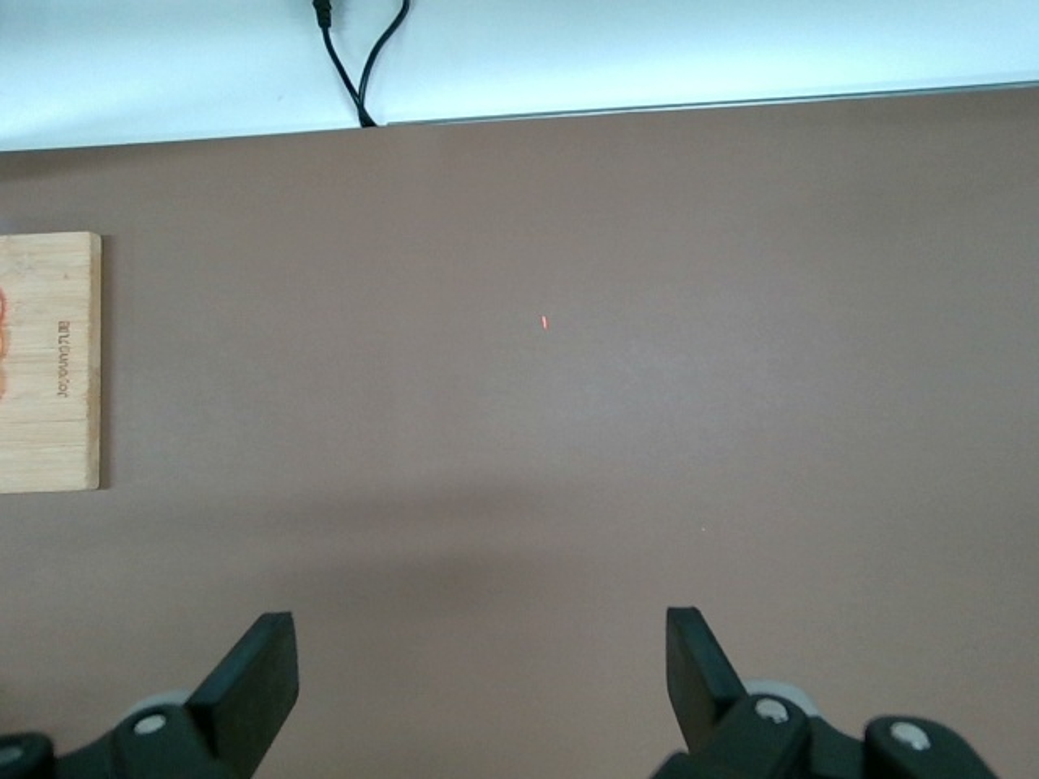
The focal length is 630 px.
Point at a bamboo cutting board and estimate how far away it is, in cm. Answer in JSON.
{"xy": [49, 271], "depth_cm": 57.5}
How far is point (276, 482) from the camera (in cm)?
56.9
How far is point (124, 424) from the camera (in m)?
0.58
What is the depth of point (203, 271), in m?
0.58
